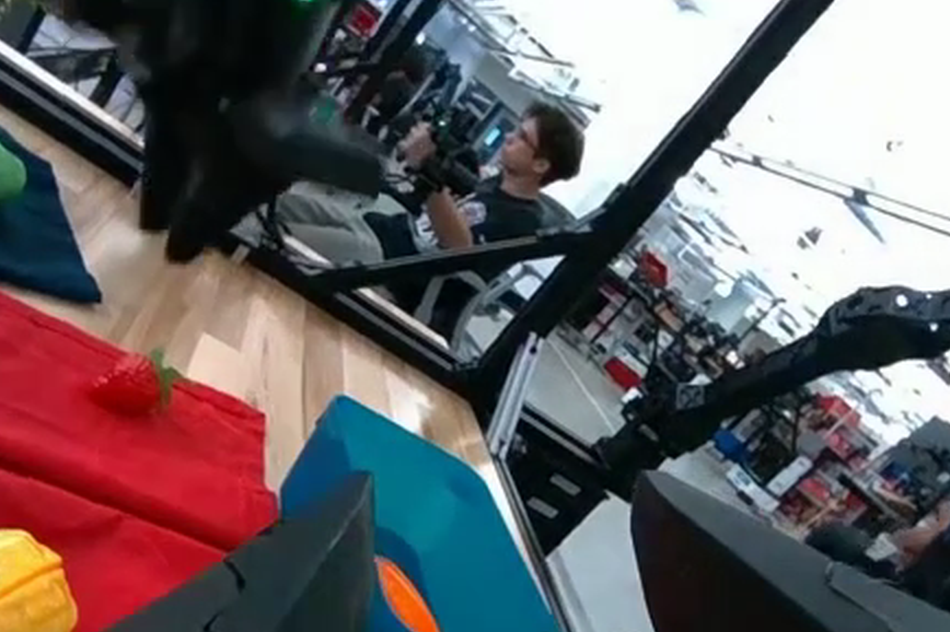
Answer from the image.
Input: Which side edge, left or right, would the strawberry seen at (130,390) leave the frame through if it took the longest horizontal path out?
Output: right
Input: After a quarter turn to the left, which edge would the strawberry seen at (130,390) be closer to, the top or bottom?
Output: bottom
